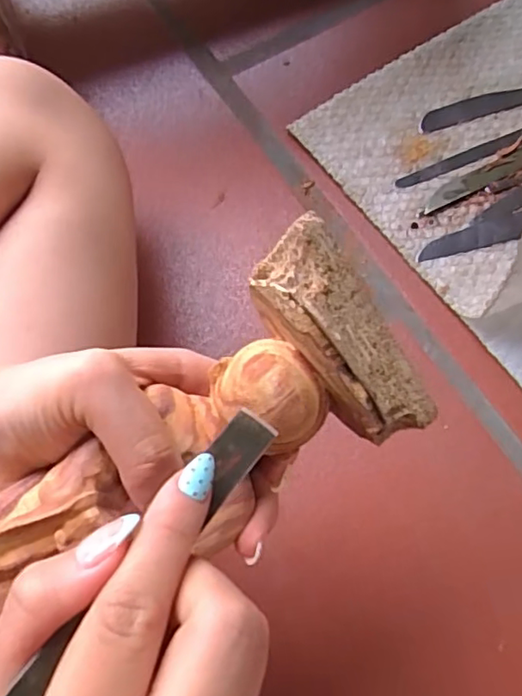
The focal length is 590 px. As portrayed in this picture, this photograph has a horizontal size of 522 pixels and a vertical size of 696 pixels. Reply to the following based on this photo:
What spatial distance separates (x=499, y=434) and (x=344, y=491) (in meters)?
0.108

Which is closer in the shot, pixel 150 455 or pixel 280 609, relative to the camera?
pixel 150 455

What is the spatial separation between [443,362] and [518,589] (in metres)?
0.148

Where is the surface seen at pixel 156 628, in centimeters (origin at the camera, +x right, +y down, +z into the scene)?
(-2.6, 7.1, 15.1)

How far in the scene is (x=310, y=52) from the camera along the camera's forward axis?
0.519 metres

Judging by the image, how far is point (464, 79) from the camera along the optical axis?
19.13 inches

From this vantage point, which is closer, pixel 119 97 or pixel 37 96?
pixel 37 96

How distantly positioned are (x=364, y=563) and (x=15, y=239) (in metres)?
0.267

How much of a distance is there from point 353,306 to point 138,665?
11.8cm

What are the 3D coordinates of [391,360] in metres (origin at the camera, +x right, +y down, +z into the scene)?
(0.045, 0.004, 0.198)

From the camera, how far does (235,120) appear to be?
497 mm

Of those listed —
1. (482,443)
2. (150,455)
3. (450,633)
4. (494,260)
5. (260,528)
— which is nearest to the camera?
(150,455)

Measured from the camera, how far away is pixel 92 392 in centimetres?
19.7

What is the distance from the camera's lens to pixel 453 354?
40.0 cm

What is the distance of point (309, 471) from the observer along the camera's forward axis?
372 mm

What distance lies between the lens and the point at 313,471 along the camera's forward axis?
1.218 ft

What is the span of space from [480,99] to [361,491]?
34.0 cm

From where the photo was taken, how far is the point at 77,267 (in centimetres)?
32.2

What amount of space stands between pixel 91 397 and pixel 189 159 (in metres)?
0.334

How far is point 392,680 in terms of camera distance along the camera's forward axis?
329mm

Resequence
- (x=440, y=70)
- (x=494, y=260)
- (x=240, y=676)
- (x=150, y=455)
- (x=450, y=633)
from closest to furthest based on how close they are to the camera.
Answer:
(x=240, y=676) < (x=150, y=455) < (x=450, y=633) < (x=494, y=260) < (x=440, y=70)

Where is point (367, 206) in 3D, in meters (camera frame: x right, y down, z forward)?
(0.082, -0.109, 0.445)

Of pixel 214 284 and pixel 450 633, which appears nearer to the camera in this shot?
pixel 450 633
